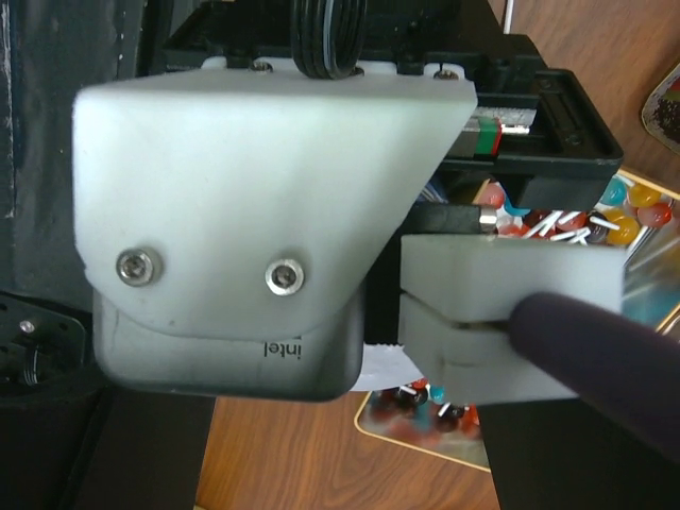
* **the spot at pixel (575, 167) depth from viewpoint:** 9.5 cm
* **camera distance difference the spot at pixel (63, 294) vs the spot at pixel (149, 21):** 7.9 cm
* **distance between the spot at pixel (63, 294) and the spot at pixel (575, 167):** 30.7 cm
